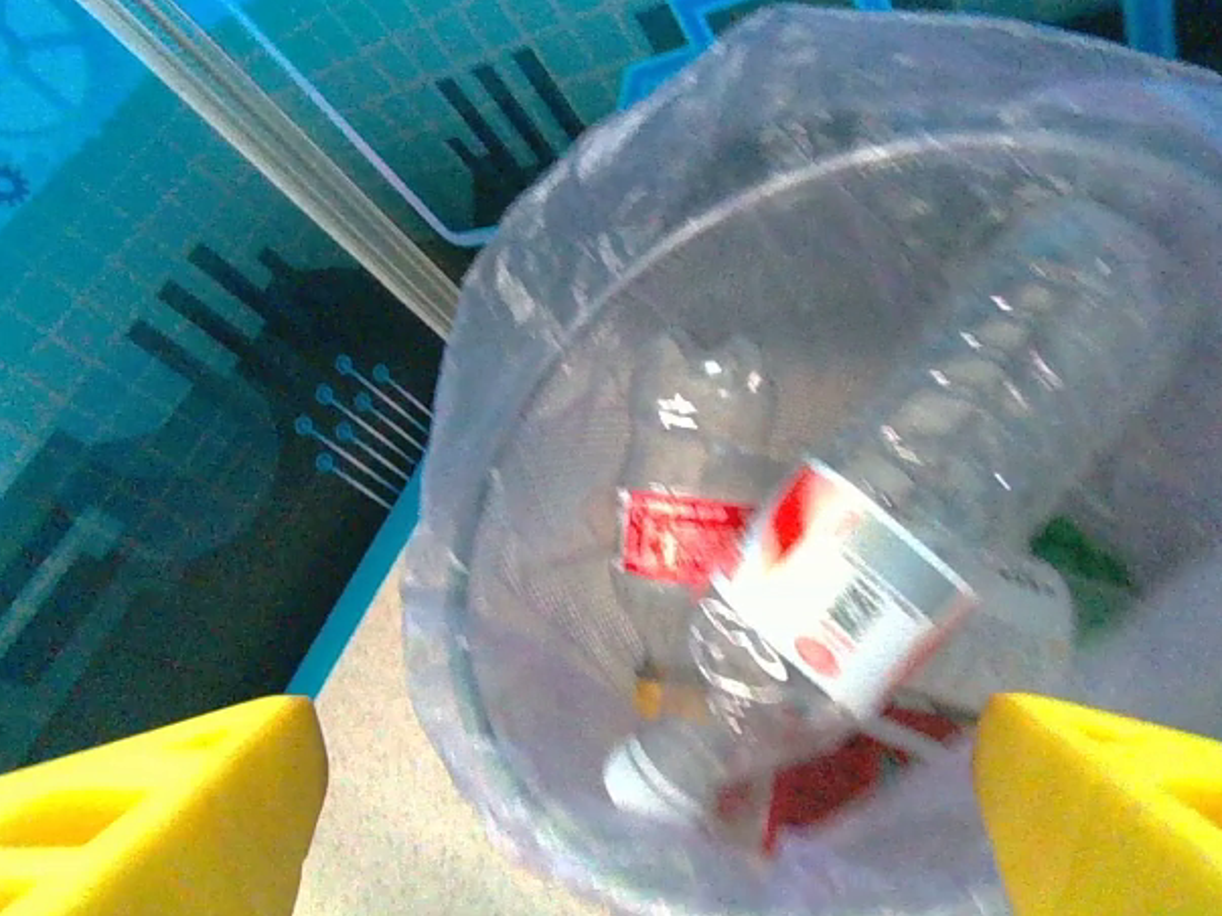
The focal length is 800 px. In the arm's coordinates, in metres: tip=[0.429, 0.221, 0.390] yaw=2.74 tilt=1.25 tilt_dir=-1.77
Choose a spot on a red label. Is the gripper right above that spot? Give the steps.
Red label: pixel (679, 540)
Where the gripper would land: (889, 898)
Offset right in the image ≈ -0.070 m
Offset up in the image ≈ 0.141 m
Image right, in the arm's axes = (cos(yaw), sin(yaw)) = (cos(2.74), sin(2.74)) = (-0.920, 0.391)
Image up, in the arm's axes = (-sin(yaw), cos(yaw)) = (-0.391, -0.920)
Move = offset right × image right + offset up × image up = -0.070 × (-0.920, 0.391) + 0.141 × (-0.391, -0.920) = (0.009, -0.157) m
Target = tip + move = (0.429, 0.221) + (0.009, -0.157) = (0.438, 0.064) m
Length of the move = √(0.009² + (-0.157)²) = 0.157 m
Lined up (within 0.02 m)? 0.157 ≥ 0.02, so no
